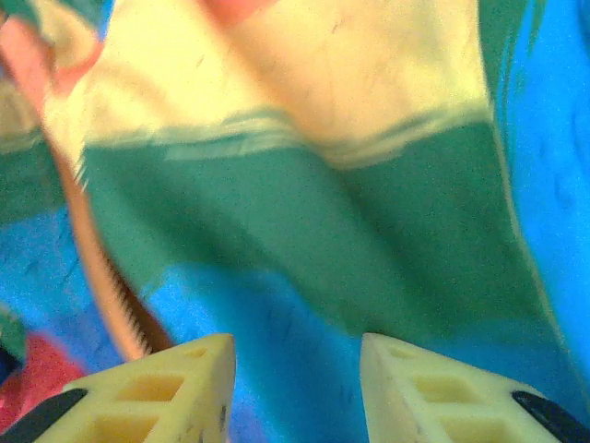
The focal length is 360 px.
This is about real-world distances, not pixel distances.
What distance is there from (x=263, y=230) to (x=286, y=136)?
0.095ft

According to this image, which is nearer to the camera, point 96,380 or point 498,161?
point 96,380

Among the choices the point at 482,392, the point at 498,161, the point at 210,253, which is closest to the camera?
the point at 482,392

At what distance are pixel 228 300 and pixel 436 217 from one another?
0.217 feet

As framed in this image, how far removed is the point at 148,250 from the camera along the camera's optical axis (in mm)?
124

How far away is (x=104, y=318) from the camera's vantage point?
14.6cm

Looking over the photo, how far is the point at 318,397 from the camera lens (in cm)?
10.8

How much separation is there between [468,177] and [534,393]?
0.173 feet

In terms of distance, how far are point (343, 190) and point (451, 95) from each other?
38mm

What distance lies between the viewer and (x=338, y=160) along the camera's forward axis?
4.30 inches

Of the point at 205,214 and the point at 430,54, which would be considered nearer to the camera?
the point at 430,54

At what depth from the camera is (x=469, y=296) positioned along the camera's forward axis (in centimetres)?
9.6

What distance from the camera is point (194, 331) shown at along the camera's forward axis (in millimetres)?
116

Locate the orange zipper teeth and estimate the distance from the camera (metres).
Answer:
[106,277], 0.148 metres

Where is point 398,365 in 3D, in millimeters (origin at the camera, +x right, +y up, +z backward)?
(21, -29, -73)

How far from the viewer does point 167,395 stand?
2.86 inches

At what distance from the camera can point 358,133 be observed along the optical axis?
106mm

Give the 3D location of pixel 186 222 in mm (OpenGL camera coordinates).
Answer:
(-36, 0, -122)
